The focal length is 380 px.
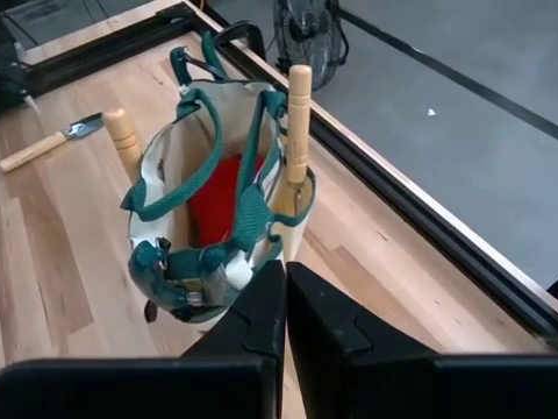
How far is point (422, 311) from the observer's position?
0.341 metres

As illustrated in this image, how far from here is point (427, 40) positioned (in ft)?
6.943

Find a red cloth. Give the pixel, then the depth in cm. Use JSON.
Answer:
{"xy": [221, 199], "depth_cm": 35.4}

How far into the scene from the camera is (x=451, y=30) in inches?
84.32

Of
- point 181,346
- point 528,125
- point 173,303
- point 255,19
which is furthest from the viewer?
point 255,19

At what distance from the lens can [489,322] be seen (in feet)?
1.086

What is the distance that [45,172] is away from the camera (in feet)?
1.624

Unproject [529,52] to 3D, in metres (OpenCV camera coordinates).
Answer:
(1.245, -0.779, 1.948)

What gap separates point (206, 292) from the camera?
0.218 metres

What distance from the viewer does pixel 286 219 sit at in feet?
0.950

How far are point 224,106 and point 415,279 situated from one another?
9.49 inches

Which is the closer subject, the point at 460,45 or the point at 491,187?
the point at 491,187

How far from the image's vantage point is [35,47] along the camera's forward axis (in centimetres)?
70.9

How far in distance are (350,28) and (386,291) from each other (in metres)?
2.263

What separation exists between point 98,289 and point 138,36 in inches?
19.78

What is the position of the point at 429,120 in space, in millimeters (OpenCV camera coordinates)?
(668, -396, 1722)

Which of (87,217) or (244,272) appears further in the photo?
(87,217)

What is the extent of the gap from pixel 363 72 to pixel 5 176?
1.827 meters
